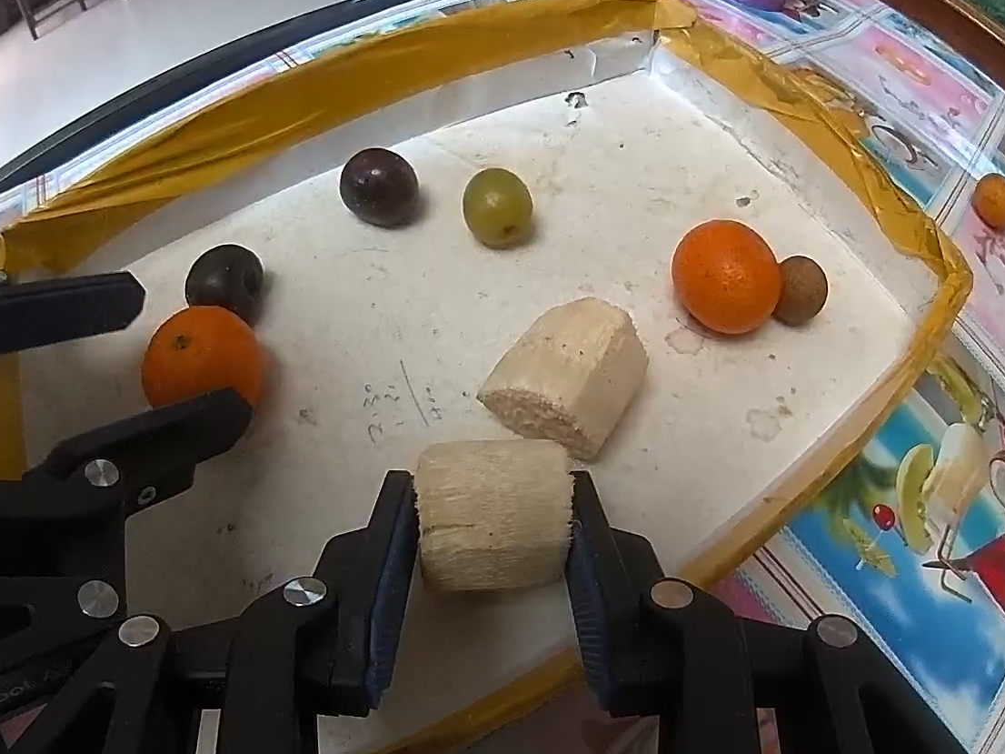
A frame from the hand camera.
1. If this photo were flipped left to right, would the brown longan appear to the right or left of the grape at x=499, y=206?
Left.
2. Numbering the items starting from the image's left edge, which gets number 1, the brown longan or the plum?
The plum.
